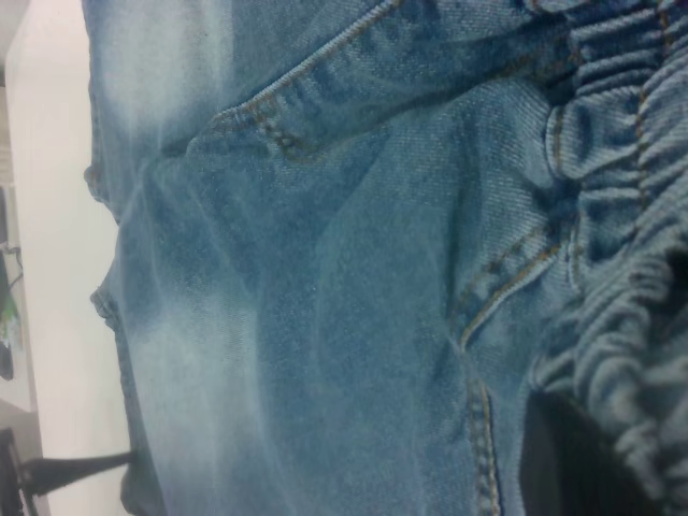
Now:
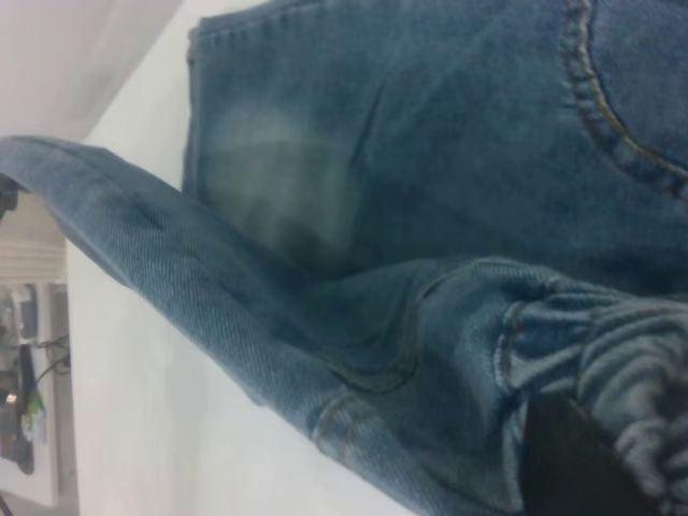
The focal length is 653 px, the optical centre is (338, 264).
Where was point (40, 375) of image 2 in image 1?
[12, 281]
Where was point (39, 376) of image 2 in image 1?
[12, 282]
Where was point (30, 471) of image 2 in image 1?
[10, 377]
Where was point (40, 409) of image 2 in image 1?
[14, 316]
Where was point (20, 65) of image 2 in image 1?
out of view
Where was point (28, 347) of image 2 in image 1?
[1, 253]
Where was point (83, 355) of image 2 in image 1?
[32, 265]
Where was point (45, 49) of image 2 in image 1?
out of view
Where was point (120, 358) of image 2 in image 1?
[65, 270]
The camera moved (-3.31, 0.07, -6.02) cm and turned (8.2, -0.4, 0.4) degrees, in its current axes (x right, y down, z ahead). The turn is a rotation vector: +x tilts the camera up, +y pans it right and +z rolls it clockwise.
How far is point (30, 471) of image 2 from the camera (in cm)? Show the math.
Match in image 1: (10, 377)
Lens distortion: small
Corrected for the turn = (10, 377) rotated by (-8.2, 0.4, -0.4) degrees = (5, 478)
Disparity in x = 5 - 30 = -25 px
Pixels from centre = 5 - 338 = -333 px
Depth = (focal length × move right - pixels from centre × move ahead) / disparity = (653 × (-3.31) - (-333) × (-6.02)) / (-25) = (-2161.43 - 2004.66) / (-25) = -4166.09 / (-25) = 166.6 cm
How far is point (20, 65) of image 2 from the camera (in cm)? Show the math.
Match in image 1: out of view, so can't triangulate
Depth ≈ 70.8 cm
